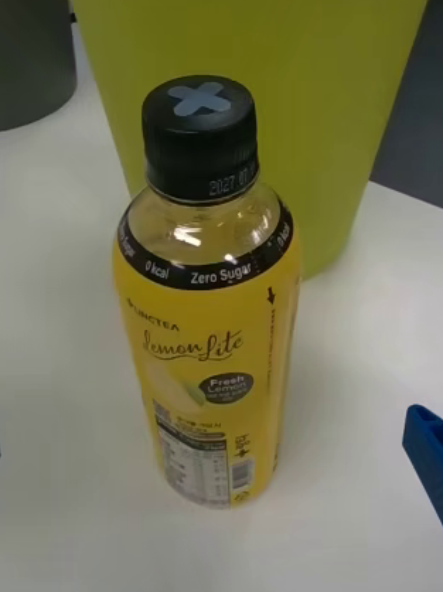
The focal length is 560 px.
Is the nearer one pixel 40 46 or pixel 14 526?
pixel 14 526

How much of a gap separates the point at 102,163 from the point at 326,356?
0.26m

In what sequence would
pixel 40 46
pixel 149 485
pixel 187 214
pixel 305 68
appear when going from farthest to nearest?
pixel 40 46
pixel 149 485
pixel 305 68
pixel 187 214

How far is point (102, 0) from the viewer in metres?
0.23

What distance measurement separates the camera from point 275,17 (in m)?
0.21

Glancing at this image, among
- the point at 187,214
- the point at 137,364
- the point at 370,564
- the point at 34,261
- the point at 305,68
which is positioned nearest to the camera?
the point at 187,214

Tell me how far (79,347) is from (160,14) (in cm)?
20.1

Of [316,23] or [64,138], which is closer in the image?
[316,23]

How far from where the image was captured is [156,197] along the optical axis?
0.16m

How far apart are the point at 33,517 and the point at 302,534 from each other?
0.13 metres

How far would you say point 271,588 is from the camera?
0.25 meters

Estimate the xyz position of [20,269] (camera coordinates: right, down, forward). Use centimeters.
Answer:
(-14.2, -1.9, 38.8)

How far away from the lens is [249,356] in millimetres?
179

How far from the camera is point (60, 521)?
27.3 cm

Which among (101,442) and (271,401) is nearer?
(271,401)

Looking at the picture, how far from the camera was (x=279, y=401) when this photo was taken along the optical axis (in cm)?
22.8

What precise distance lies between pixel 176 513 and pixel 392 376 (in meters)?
0.14

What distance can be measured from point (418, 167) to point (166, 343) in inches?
63.25

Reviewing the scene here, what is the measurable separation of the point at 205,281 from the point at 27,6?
1.295 ft

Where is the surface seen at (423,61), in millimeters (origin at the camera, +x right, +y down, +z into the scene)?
(757, -877, 2049)

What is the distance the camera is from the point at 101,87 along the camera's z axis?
0.964 feet

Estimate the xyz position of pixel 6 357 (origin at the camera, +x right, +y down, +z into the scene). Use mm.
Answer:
(-132, 38, 338)

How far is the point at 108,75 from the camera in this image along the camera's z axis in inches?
10.86
